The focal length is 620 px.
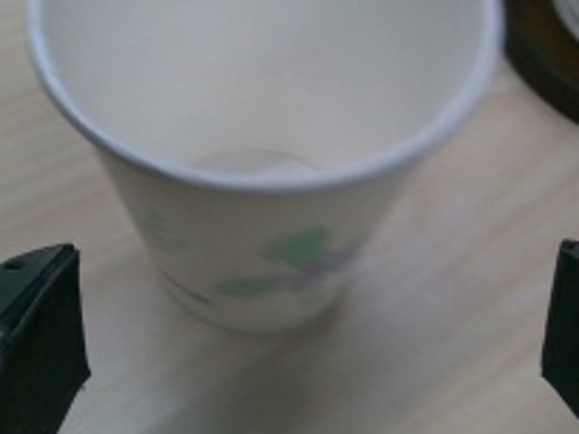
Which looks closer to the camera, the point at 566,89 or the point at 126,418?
the point at 126,418

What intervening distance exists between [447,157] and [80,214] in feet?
0.350

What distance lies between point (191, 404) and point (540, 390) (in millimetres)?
85

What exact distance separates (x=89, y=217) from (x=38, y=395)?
94 mm

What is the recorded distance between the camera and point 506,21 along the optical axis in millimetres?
206

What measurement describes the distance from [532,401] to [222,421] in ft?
0.245

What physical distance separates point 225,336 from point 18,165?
7.8 centimetres

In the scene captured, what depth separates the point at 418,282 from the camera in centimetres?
16.4

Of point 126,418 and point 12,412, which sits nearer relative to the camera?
point 12,412

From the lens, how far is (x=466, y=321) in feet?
0.522

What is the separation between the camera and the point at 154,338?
14.9cm

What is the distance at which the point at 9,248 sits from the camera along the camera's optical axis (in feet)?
0.520

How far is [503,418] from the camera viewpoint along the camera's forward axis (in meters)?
0.147

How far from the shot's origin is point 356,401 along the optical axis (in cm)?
14.6

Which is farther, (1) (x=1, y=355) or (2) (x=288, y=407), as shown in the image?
(2) (x=288, y=407)

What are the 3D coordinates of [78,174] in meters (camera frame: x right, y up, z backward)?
(-0.060, 0.012, -0.172)

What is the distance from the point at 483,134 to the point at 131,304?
11.6 centimetres

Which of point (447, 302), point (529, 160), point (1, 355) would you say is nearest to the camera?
point (1, 355)

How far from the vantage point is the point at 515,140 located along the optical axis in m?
0.191

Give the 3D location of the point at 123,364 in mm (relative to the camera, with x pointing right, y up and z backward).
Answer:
(-40, -36, -145)

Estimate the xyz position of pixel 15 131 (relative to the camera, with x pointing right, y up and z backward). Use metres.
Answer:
(-0.081, 0.025, -0.178)

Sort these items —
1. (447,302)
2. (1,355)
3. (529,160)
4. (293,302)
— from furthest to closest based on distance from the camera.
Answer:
1. (529,160)
2. (447,302)
3. (293,302)
4. (1,355)

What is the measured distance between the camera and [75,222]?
0.164 m
